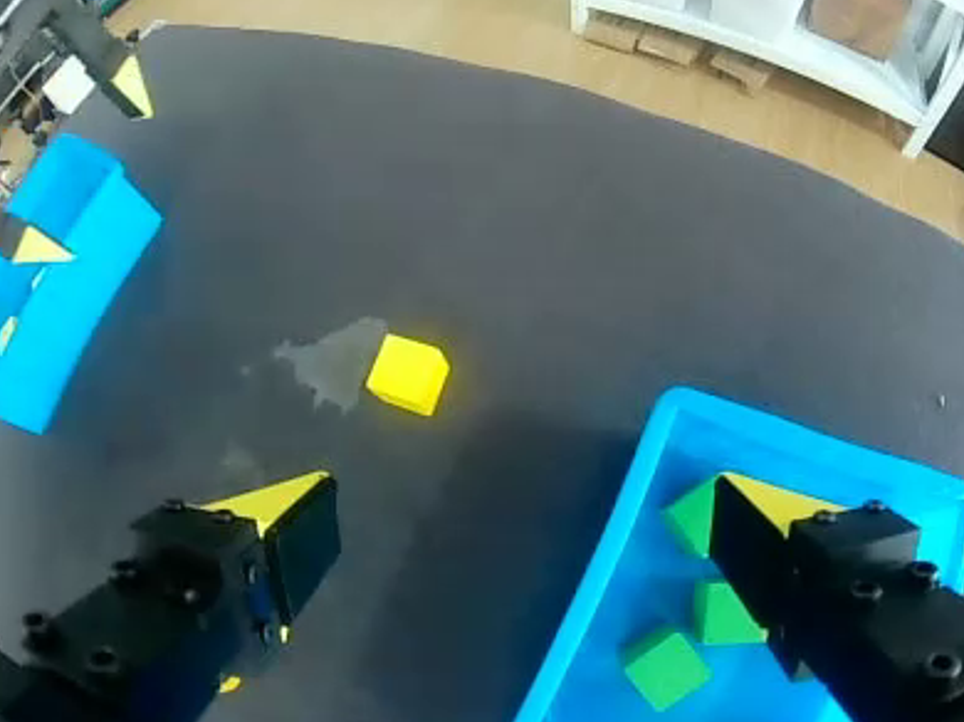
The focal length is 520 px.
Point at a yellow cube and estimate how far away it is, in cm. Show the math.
Location: (409, 372)
Opposite edges: (376, 361), (441, 386)
Apparent size = √((441 - 376)² + (386 - 361)²) = 70 px
Actual size ≈ 3.5 cm
Depth = focal length × actual size / apparent size = 520 × 3.5 / 70 = 26.0 cm
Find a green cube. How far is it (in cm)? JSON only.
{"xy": [666, 668], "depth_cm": 17.7}
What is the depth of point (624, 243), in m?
0.31
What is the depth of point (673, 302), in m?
0.29
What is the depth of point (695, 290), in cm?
29.5
